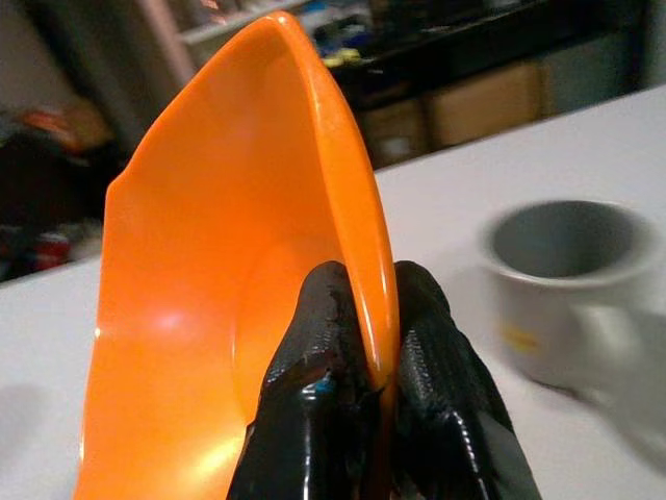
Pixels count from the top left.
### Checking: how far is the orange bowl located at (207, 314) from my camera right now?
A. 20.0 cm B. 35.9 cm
A

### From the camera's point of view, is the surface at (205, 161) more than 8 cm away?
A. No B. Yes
B

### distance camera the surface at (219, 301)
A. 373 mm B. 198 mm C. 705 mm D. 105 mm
B

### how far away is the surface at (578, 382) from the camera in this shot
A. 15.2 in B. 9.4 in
B

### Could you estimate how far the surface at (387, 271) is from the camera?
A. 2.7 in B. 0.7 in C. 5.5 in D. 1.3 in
A

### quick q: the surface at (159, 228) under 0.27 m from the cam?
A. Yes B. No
A

